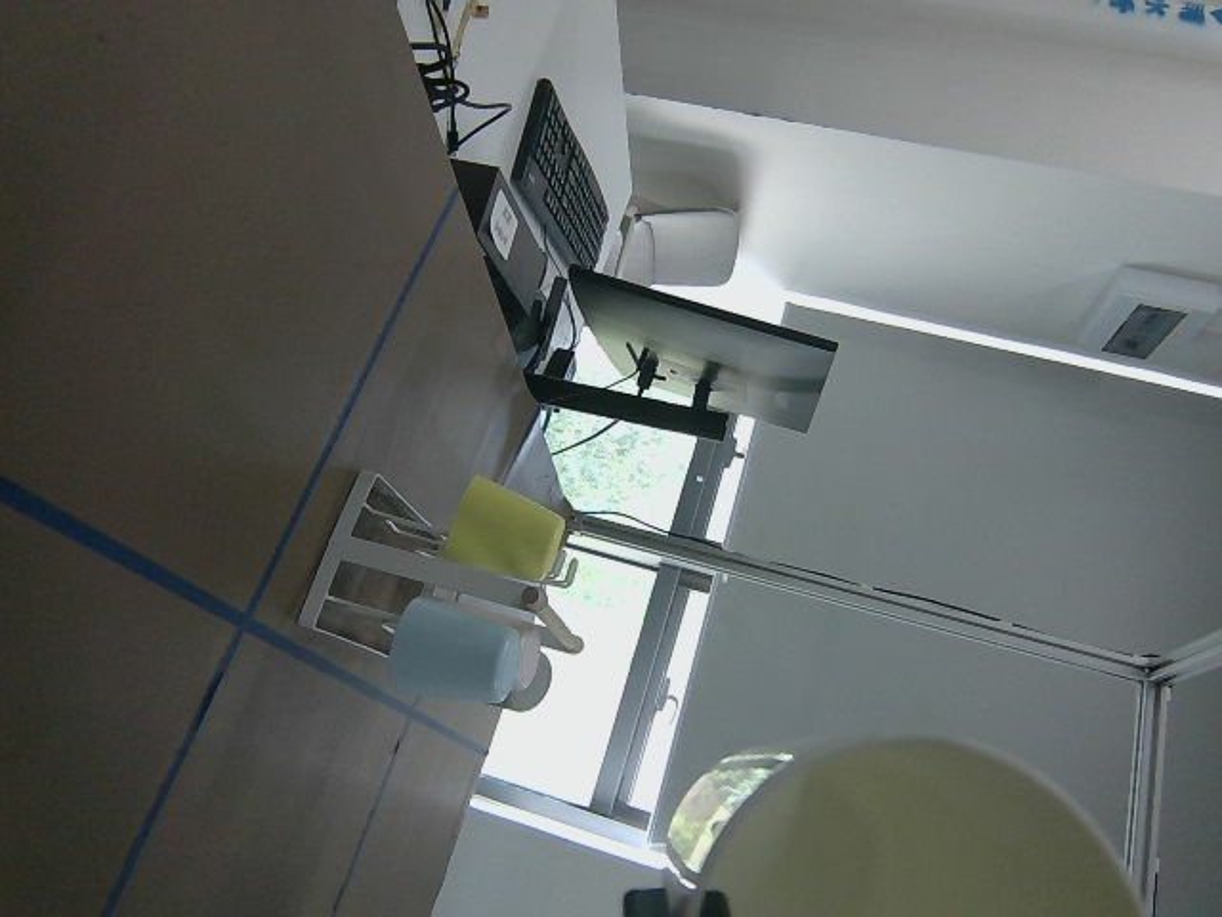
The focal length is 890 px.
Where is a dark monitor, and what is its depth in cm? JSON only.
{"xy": [760, 371], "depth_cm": 111.4}
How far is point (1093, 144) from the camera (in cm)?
208.1
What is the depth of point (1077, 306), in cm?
254.2
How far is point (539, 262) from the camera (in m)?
1.13
